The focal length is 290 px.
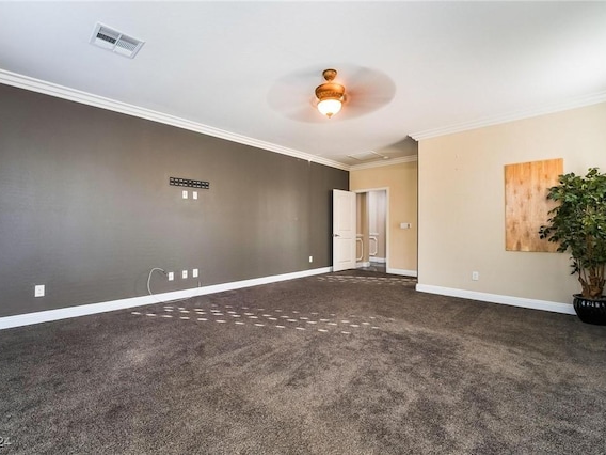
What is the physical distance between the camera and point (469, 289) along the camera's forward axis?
456cm

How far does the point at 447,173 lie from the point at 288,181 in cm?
300

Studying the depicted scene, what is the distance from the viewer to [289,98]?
363 cm

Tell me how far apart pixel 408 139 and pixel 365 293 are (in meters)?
2.87

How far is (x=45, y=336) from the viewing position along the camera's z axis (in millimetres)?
2745

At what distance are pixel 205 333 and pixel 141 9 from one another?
2867 millimetres

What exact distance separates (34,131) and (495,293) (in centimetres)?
636

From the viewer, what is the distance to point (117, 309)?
12.2 feet

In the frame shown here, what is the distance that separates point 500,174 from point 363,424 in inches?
164

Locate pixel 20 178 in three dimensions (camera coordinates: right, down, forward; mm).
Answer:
(-3149, -542, 3085)

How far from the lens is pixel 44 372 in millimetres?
2090

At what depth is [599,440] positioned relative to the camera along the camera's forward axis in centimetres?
155

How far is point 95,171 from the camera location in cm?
359

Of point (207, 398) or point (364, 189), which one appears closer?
point (207, 398)

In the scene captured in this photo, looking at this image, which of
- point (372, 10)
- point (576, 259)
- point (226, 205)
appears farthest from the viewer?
point (226, 205)

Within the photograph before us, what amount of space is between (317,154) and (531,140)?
3728 mm

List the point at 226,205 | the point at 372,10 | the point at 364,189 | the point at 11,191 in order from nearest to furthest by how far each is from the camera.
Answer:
the point at 372,10
the point at 11,191
the point at 226,205
the point at 364,189

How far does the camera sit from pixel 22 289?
3075mm

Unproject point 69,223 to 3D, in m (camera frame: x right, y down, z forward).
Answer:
(-2.84, -0.05, 3.38)

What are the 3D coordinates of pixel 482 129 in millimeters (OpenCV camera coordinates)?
(2723, -1485, 4480)

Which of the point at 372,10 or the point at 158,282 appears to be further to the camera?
the point at 158,282

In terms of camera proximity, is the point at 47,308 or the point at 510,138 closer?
the point at 47,308

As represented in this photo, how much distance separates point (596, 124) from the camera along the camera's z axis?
12.2 feet
